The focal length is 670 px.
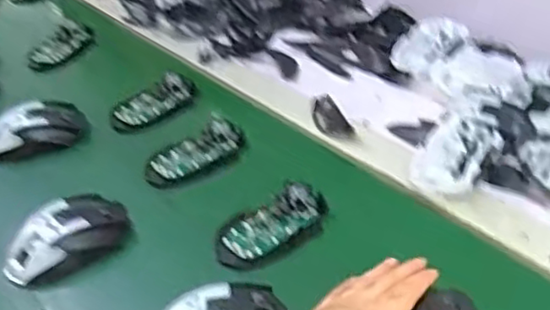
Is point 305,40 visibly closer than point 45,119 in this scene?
No

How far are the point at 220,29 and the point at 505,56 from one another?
1.353 feet

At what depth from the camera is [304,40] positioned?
3.139 ft

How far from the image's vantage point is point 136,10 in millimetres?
1111

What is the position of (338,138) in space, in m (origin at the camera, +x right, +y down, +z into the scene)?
(0.073, -0.019, 0.756)

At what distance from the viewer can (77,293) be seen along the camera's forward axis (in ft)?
2.073

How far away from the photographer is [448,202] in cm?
63.7

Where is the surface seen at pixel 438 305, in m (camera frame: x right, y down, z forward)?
(0.127, 0.116, 0.502)

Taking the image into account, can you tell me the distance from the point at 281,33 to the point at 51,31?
364mm

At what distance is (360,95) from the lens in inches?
32.69

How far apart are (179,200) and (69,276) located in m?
0.130

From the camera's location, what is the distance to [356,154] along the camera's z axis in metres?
0.729

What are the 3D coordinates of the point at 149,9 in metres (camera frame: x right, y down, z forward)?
(-0.196, -0.229, 1.097)

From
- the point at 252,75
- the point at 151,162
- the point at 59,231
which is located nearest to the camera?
the point at 59,231

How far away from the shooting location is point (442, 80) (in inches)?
30.14

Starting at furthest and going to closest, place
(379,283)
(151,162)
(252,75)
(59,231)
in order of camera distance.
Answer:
1. (252,75)
2. (151,162)
3. (59,231)
4. (379,283)

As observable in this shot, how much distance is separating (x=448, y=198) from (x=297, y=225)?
150 mm

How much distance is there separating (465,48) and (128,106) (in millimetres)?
431

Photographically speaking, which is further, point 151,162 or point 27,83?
point 27,83

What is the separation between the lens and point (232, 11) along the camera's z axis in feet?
3.373

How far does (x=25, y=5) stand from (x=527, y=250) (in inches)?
37.84

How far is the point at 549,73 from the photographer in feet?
2.467

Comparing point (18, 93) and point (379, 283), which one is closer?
point (379, 283)
